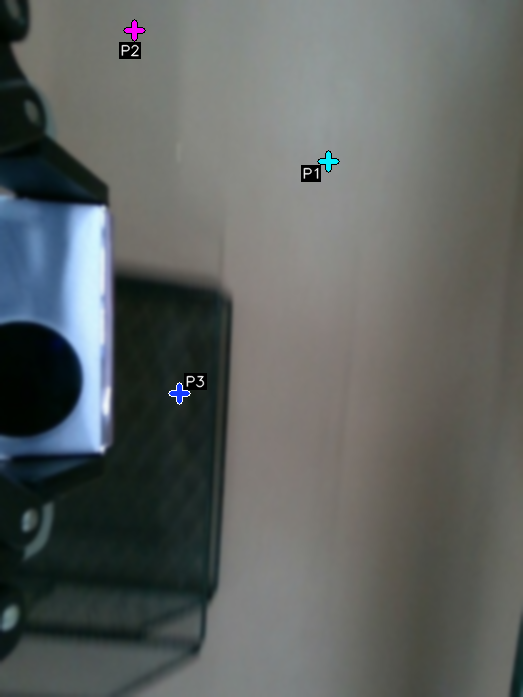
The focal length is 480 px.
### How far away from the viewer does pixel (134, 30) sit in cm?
Roughly 36.0 cm.

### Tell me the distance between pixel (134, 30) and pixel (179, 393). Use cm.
Roughly 27.3 cm.

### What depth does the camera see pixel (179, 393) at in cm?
Roughly 37.4 cm.

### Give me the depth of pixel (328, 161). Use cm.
Roughly 36.2 cm.

